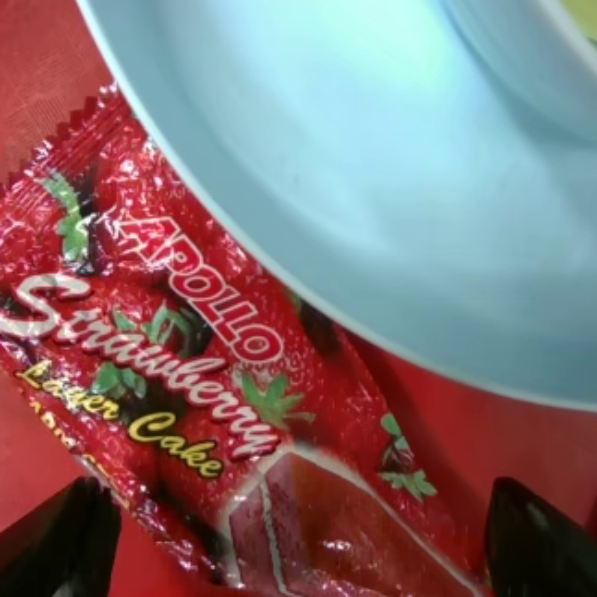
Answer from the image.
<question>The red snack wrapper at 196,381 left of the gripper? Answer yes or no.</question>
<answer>Yes</answer>
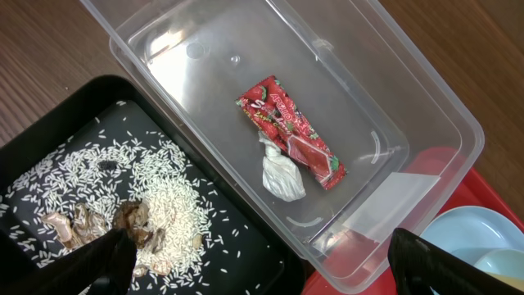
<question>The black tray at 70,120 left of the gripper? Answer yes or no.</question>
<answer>Yes</answer>
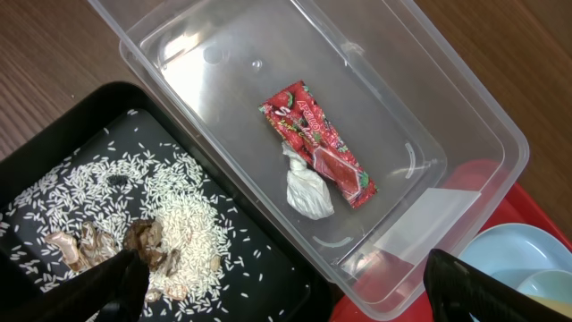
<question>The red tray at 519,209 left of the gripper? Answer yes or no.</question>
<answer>No</answer>
